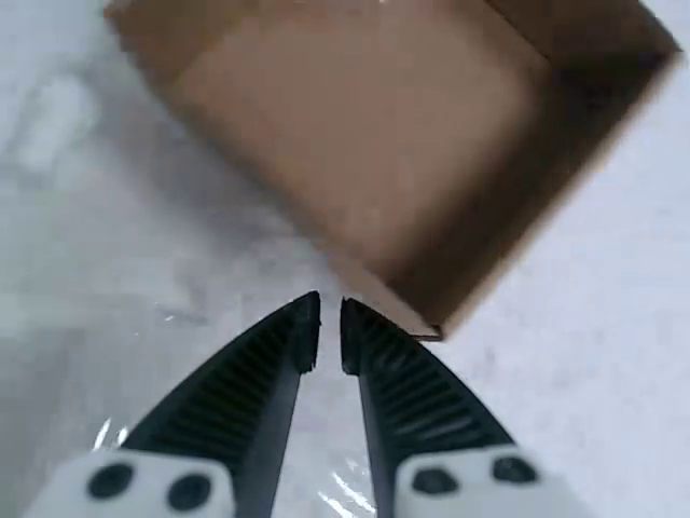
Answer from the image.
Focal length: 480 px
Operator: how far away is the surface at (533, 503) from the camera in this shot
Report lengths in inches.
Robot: 2.8 in
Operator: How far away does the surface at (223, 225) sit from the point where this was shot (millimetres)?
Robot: 223 mm
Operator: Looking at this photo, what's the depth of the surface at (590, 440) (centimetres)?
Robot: 22.4 cm
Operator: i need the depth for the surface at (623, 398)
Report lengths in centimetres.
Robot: 23.1 cm
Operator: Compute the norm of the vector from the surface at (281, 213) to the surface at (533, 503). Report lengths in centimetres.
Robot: 17.8 cm
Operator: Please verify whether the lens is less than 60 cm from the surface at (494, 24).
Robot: yep
